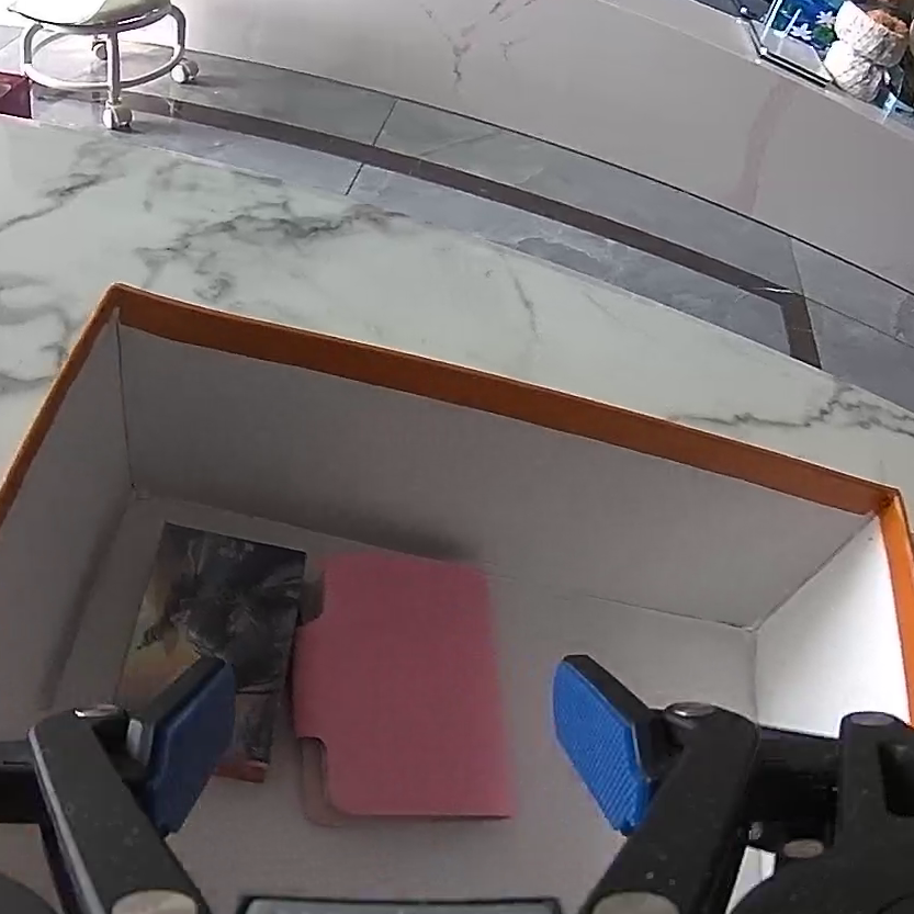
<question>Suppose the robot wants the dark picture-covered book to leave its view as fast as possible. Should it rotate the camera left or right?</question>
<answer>Right</answer>
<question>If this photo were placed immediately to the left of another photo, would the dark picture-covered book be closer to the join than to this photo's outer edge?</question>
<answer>No</answer>
